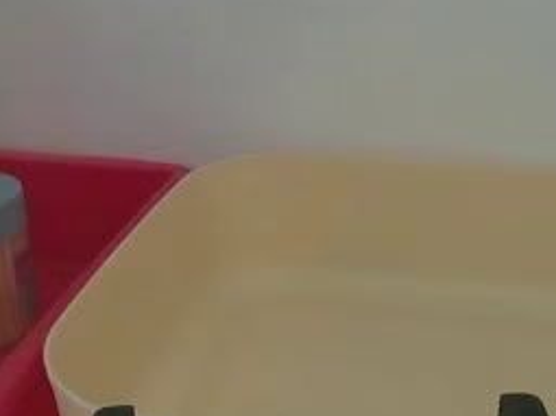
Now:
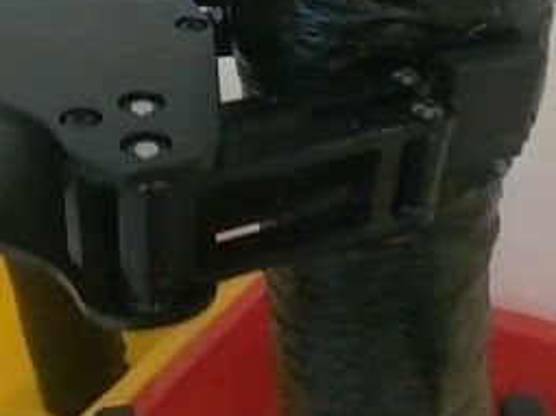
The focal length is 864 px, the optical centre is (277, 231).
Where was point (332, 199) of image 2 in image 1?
moved
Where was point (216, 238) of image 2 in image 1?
moved
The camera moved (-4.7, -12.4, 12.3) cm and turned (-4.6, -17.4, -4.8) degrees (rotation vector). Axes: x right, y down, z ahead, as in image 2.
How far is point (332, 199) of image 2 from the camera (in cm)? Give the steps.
Same point in image 1: it moved, so can't triangulate
Depth ≈ 12.1 cm
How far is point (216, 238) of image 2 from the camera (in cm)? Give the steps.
Same point in image 1: it moved, so can't triangulate
Depth ≈ 11.5 cm
